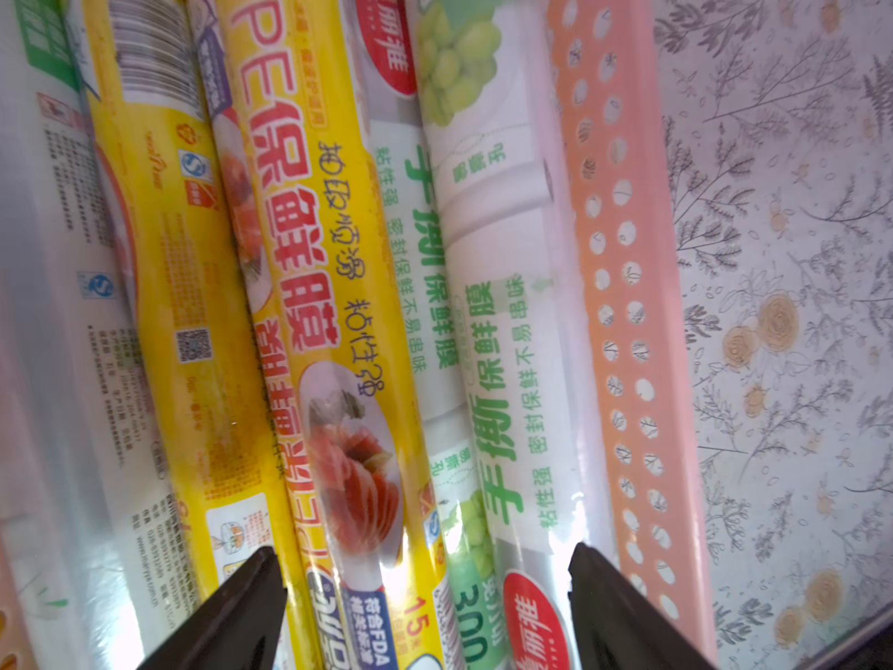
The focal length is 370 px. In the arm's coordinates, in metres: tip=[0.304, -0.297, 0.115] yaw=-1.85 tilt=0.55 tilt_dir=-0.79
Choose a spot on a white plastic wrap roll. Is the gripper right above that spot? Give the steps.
White plastic wrap roll: pixel (3, 175)
Where the gripper would land: (408, 513)
Offset right in the picture ~ -0.118 m
Offset up in the picture ~ 0.098 m
Picture right, in the arm's axes = (cos(yaw), sin(yaw)) = (cos(-1.85), sin(-1.85)) = (-0.276, -0.961)
Picture up, in the arm's axes = (-sin(yaw), cos(yaw)) = (0.961, -0.276)
Move = offset right * picture right + offset up * picture up = -0.118 * (-0.276, -0.961) + 0.098 * (0.961, -0.276) = (0.127, 0.086) m
New position = tip + move = (0.304, -0.297) + (0.127, 0.086) = (0.431, -0.211) m
Length of the move = sqrt(0.127**2 + 0.086**2) = 0.153 m
Lined up (within 0.02 m)? 0.153 >= 0.02, so no
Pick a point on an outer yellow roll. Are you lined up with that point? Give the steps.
Outer yellow roll: pixel (129, 36)
Where the gripper would land: (408, 513)
Offset right in the picture ~ -0.086 m
Offset up in the picture ~ 0.145 m
Picture right, in the arm's axes = (cos(yaw), sin(yaw)) = (cos(-1.85), sin(-1.85)) = (-0.276, -0.961)
Picture up, in the arm's axes = (-sin(yaw), cos(yaw)) = (0.961, -0.276)
Move = offset right * picture right + offset up * picture up = -0.086 * (-0.276, -0.961) + 0.145 * (0.961, -0.276) = (0.163, 0.043) m
New position = tip + move = (0.304, -0.297) + (0.163, 0.043) = (0.467, -0.254) m
Length of the move = sqrt(0.163**2 + 0.043**2) = 0.169 m
Lined up (within 0.02 m)? 0.169 >= 0.02, so no
